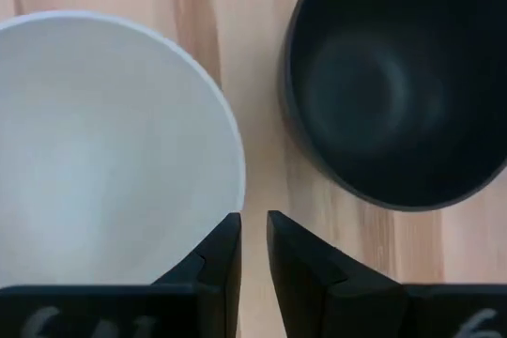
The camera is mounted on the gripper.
- what is distance of the black bowl at x=402, y=69 to the camera
Use mm. A rough figure will do. Format: JSON
- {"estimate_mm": 219}
- Which side of the fingers is the white bowl at x=83, y=159 on, and how far over? Use mm. A rough figure will do. Format: JSON Count right as positive.
- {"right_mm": -102}
- Along the gripper's forward direction, how far do the fingertips have left to the white bowl at x=83, y=159? Use mm. A rough figure will do. Format: JSON
- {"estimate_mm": 91}
- What lateral correction lines the TCP up with the black bowl at x=402, y=69? Use mm. A rough figure will do. Format: JSON Count right as positive.
- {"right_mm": 119}
